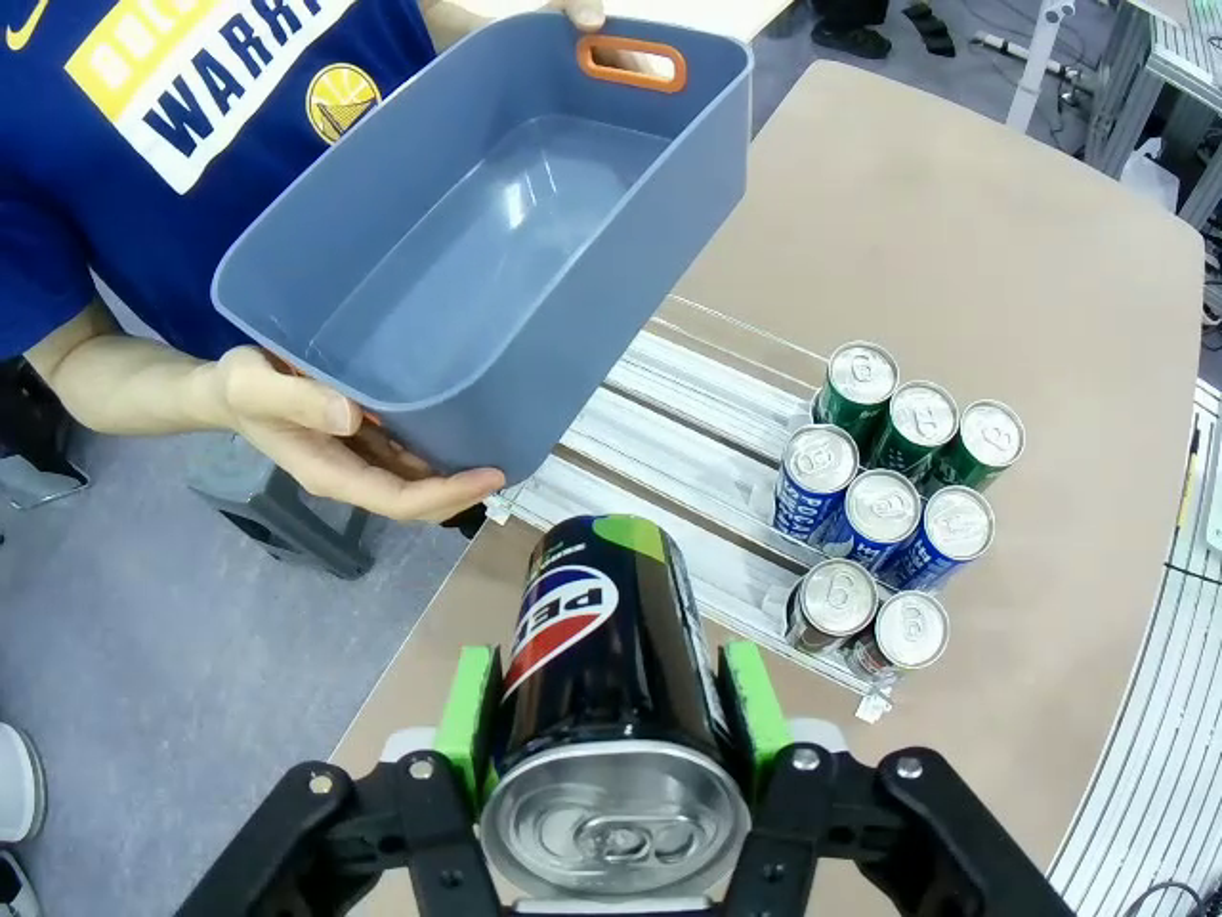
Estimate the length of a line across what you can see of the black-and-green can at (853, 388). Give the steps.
Actual size ≈ 4.7 cm
Edges: (827, 376), (886, 404)
Size in the image = √((886 - 827)² + (404 - 376)²) = 65 px
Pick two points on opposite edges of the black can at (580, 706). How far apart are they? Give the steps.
Actual size ≈ 4.2 cm
Edges: (501, 706), (720, 706)
Size in the image = 720 - 501 = 219 px
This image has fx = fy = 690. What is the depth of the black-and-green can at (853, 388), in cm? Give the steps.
Distance = focal length · actual size / size in the image = 690 · 4.7 / 65 = 49.9 cm
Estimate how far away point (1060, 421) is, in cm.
57.6
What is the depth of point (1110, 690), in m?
0.475
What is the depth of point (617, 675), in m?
0.120
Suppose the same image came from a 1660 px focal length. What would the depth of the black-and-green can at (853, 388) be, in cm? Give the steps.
Distance = focal length · actual size / size in the image = 1660 · 4.7 / 65 = 120.0 cm
